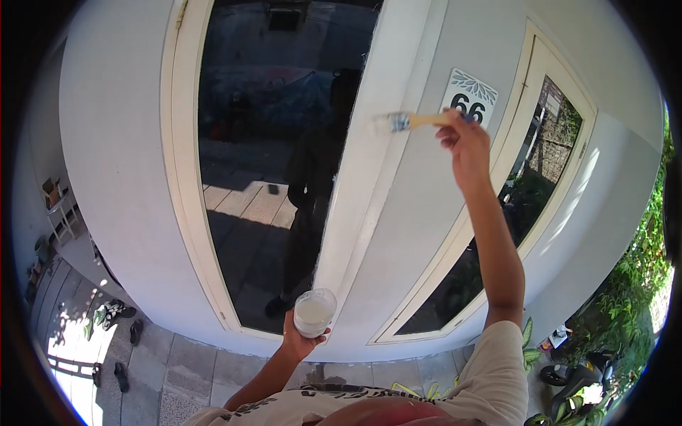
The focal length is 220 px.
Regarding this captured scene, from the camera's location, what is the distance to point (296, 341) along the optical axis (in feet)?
1.397

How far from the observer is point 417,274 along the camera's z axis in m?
0.741

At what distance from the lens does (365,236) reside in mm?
615

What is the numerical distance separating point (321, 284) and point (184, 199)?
0.497 meters

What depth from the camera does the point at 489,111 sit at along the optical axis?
0.413m

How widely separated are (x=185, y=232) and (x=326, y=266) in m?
0.463

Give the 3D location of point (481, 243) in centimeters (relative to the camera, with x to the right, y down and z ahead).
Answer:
(23.7, 5.6, 33.0)

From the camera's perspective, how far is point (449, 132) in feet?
1.069

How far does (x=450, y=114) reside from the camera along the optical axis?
0.290 metres

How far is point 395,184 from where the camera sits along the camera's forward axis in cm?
51.9

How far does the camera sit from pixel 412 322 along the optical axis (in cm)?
183.6

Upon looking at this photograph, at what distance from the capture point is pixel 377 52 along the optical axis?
0.320m

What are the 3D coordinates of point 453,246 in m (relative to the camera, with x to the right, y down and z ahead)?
(0.361, 0.119, 0.678)

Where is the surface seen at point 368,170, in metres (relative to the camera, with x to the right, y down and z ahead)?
(0.047, -0.088, 0.472)
